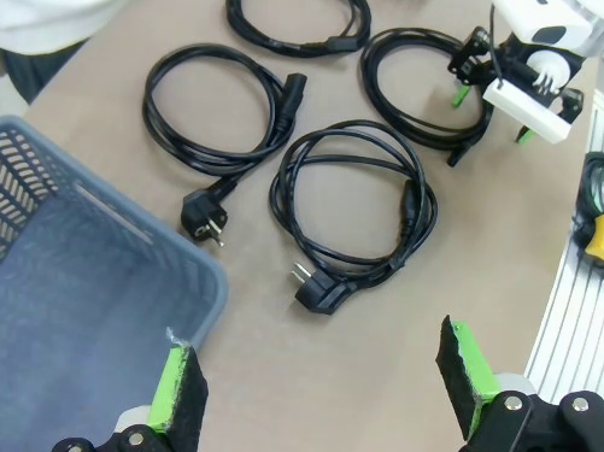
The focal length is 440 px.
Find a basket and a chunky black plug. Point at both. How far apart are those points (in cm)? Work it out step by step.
Basket: at (66, 283), depth ≈ 34.1 cm
Chunky black plug: at (203, 215), depth ≈ 35.7 cm
Gap in the image plane ≈ 14.2 cm
Depth gap = 35.7 − 34.1 = 1.6 cm
Straight-line distance = √(gap in the image plane² + depth gap²) = √(14.2² + 1.6²) = 14.3 cm
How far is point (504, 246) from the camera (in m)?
0.452
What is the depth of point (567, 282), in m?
0.631
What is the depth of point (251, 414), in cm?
35.1
